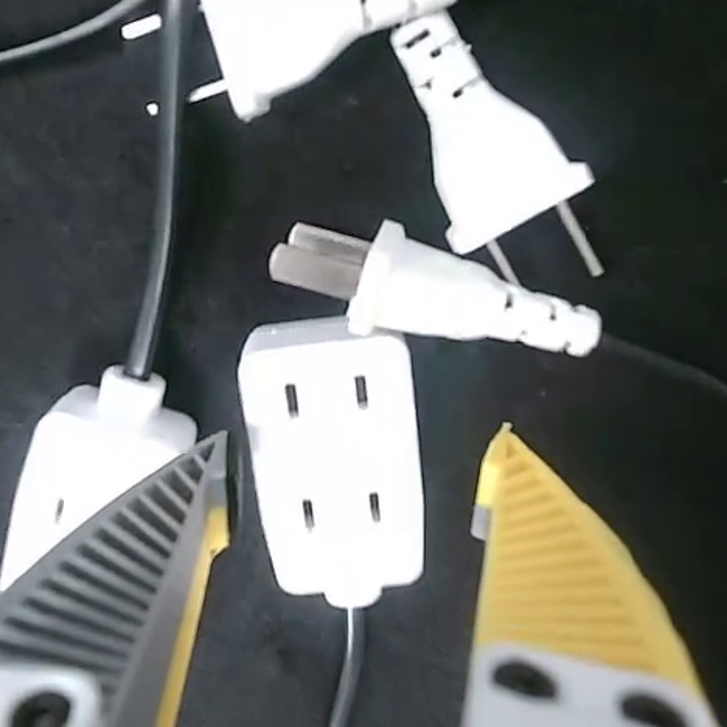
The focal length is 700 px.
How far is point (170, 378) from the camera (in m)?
0.142
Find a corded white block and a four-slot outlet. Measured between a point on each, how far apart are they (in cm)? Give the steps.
Corded white block: pixel (84, 465), depth ≈ 12.9 cm
Four-slot outlet: pixel (336, 477), depth ≈ 12.5 cm
Gap in the image plane ≈ 4.6 cm
Depth gap = 12.9 - 12.5 = 0.4 cm
Straight-line distance = √(gap in the image plane² + depth gap²) = √(4.6² + 0.4²) = 4.6 cm
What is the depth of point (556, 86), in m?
0.120
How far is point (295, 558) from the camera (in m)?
0.130
